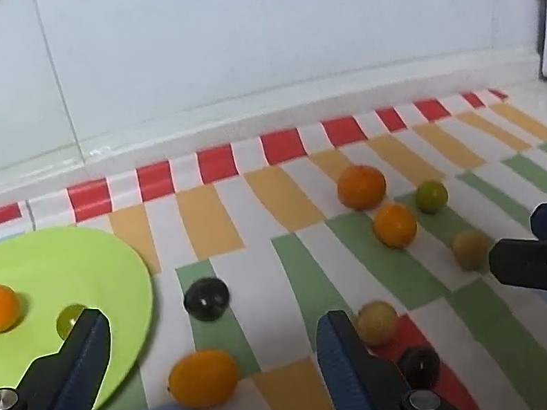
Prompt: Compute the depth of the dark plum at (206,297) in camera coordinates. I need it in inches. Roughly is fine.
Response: 11 in

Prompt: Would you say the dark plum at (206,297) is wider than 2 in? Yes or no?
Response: No

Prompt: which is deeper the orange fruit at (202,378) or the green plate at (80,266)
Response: The green plate

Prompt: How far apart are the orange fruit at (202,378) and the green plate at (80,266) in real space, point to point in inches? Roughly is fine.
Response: 6 in

